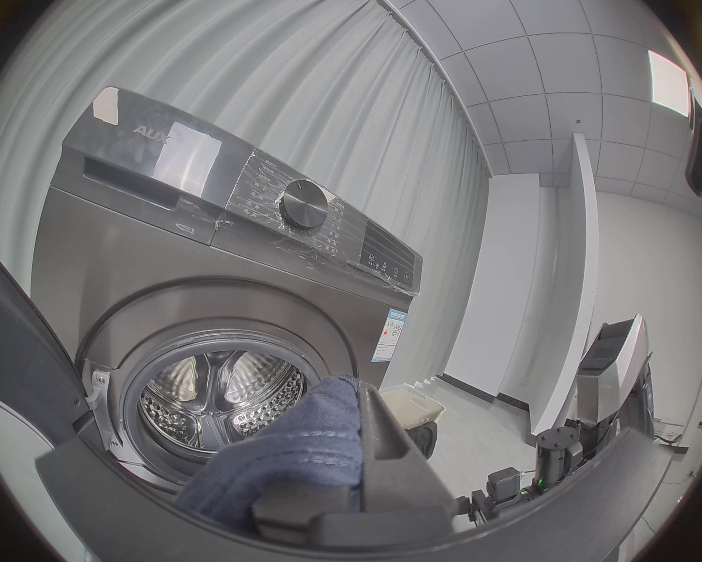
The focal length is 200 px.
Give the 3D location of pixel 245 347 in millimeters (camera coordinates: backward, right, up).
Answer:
(-221, -130, -82)

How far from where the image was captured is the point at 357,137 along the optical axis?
885mm

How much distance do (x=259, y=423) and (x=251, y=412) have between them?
1.90 inches

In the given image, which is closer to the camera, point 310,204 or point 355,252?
point 310,204

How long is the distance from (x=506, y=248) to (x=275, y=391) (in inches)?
108.70

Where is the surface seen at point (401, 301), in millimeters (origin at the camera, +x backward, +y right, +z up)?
(-391, 102, -40)

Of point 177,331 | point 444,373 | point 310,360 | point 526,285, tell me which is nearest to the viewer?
point 177,331

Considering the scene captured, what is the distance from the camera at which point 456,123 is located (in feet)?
5.12

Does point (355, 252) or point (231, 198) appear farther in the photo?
point (355, 252)

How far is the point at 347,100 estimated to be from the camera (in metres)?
0.80

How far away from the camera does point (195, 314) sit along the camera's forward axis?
0.612 ft

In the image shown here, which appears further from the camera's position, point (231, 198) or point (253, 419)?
point (253, 419)

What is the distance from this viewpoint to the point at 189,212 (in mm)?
156

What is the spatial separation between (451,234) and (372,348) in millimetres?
1649

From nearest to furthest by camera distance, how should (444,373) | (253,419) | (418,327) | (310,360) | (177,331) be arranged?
(177,331) < (310,360) < (253,419) < (418,327) < (444,373)

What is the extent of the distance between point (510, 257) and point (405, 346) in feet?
5.94

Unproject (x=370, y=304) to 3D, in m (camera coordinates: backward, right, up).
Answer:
(-0.335, 0.032, -0.040)

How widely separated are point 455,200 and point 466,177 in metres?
0.46

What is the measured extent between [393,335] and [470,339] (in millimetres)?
2258

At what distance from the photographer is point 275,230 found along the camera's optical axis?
0.687ft

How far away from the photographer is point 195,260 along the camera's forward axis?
0.17 metres

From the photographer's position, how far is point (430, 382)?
6.619ft

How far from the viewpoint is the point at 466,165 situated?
1.76 metres
